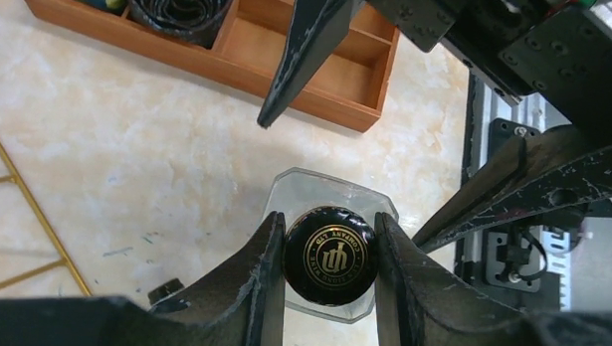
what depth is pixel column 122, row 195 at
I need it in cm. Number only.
40.5
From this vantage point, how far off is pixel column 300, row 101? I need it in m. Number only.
0.445
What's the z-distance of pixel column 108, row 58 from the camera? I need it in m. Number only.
0.434
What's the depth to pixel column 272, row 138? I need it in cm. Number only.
45.0
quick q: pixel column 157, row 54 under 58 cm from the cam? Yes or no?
yes
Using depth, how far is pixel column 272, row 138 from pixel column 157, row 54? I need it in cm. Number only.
13.8
